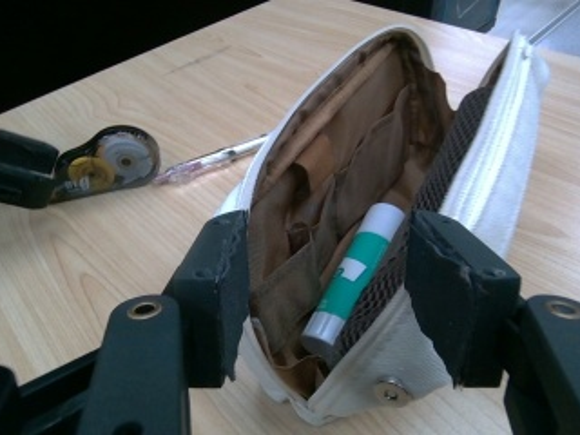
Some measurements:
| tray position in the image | no tray in view |
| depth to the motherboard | not found |
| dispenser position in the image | column 107, row 158 |
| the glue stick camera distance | 203 millimeters |
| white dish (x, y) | no white dish in this image |
